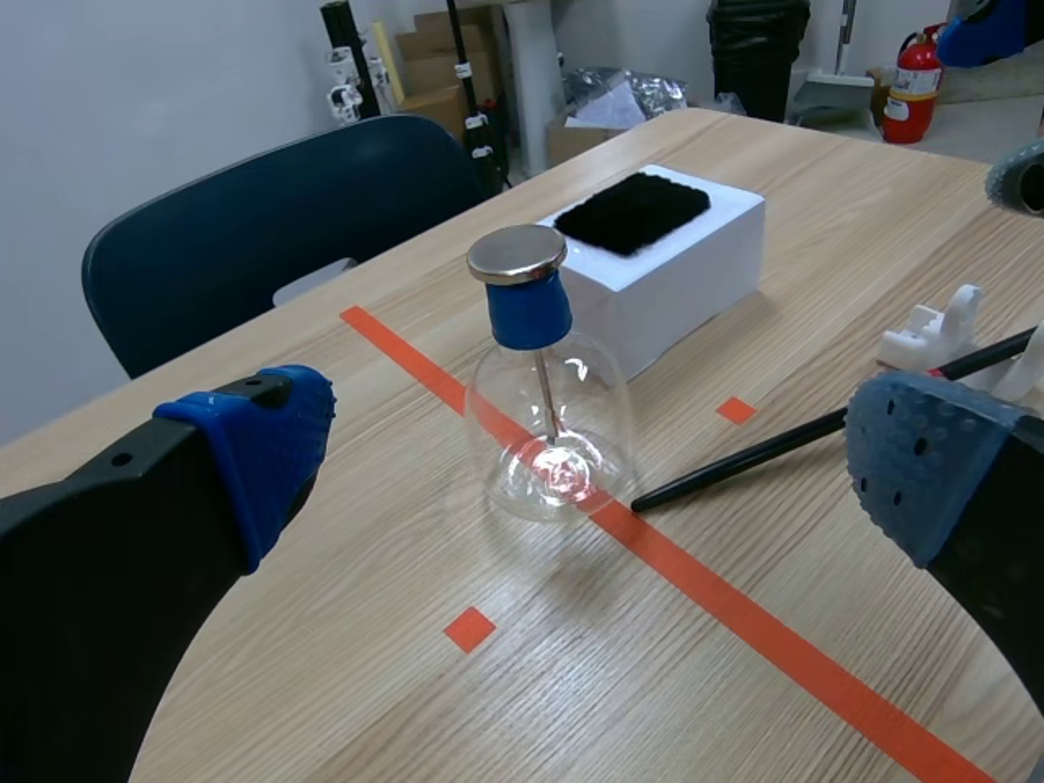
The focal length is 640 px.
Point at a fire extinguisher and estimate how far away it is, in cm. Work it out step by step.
Position in the image: (924, 80)
Opposite edges: (892, 79), (938, 90)
Size in pixels = sqrt((938 - 892)^2 + (90 - 79)^2) = 47 px
Physical size ≈ 16.5 cm
Depth = focal length * physical size / size in pixels = 640 * 16.5 / 47 = 224.7 cm
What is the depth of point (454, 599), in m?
0.341
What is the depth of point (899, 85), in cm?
230.1
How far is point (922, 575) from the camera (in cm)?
31.5
